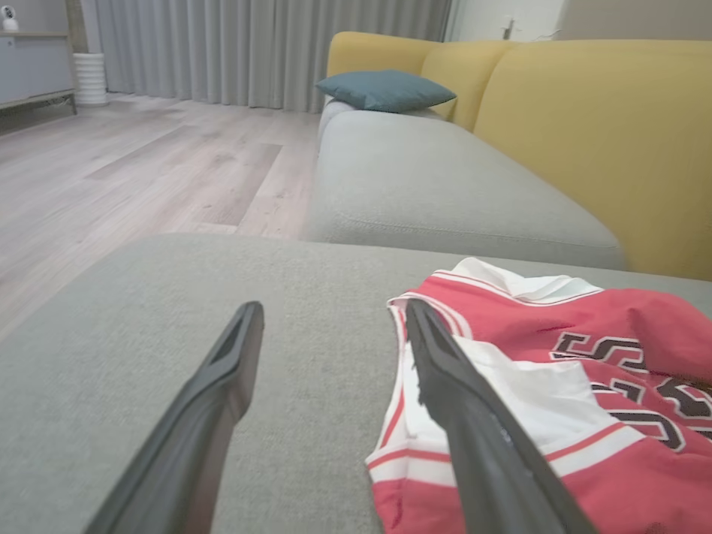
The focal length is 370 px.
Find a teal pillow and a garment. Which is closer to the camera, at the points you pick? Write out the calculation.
Teal pillow: pixel (393, 92), depth ≈ 153.2 cm
Garment: pixel (664, 418), depth ≈ 21.4 cm
Compare the depths: 21.4 < 153.2
Closer to the camera: garment
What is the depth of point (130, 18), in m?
3.07
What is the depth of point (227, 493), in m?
0.18
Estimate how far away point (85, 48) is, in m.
2.69
